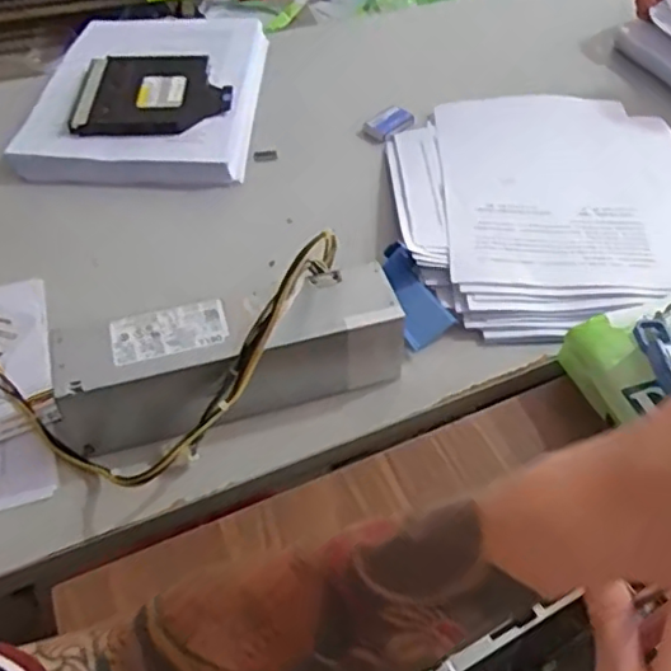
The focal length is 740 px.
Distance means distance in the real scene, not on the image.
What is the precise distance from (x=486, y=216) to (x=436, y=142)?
0.136m

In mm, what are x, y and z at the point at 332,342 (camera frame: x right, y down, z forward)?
(-2, 4, 583)

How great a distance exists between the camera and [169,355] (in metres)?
0.516

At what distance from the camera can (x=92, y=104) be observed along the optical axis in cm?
79.0

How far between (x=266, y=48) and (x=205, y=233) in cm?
29.2

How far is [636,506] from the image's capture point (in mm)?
182

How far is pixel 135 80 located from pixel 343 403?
1.575 feet

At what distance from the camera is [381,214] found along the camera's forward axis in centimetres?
69.4

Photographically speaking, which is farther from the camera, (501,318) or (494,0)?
(494,0)

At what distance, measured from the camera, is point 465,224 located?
658 millimetres

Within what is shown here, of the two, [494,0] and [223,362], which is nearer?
[223,362]

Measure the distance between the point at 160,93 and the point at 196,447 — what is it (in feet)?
1.415

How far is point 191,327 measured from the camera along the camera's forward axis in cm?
52.9

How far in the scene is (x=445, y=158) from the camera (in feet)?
2.413

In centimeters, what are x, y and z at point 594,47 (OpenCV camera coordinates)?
(34.5, -38.6, 94.0)

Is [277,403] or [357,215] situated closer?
[277,403]

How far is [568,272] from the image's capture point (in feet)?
2.049

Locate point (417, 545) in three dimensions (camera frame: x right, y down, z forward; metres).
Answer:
(0.026, 0.064, 0.233)

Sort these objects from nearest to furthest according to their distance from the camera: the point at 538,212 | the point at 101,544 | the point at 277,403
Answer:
the point at 101,544, the point at 277,403, the point at 538,212

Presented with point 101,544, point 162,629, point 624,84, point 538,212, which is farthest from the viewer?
point 624,84

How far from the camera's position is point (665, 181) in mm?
708

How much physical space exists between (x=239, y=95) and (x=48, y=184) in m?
0.221

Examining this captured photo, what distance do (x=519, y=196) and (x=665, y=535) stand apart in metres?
0.547
